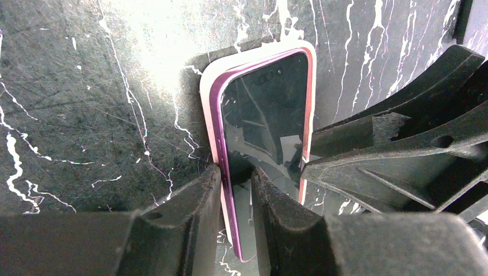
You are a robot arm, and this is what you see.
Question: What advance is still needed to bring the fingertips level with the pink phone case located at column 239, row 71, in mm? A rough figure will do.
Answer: 16

